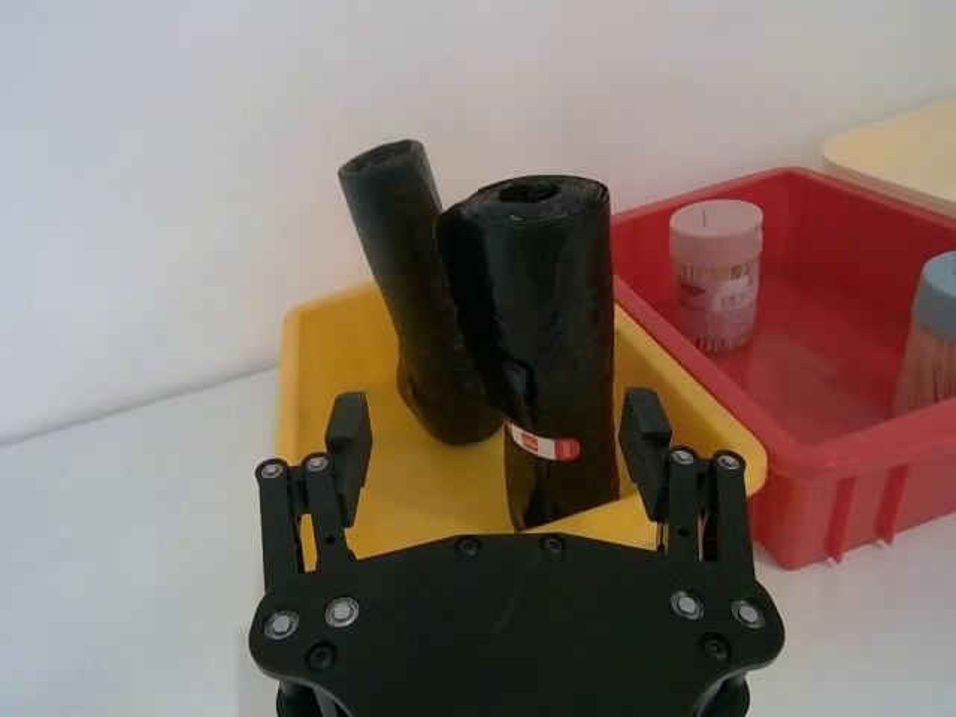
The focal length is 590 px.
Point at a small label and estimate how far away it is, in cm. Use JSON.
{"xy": [547, 444], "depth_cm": 22.8}
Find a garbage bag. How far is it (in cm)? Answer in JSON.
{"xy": [538, 298], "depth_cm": 18.9}
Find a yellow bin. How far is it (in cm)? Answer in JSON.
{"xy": [411, 484], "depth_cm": 34.1}
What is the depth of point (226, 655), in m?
0.274
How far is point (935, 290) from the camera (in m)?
0.253
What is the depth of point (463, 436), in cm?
34.8
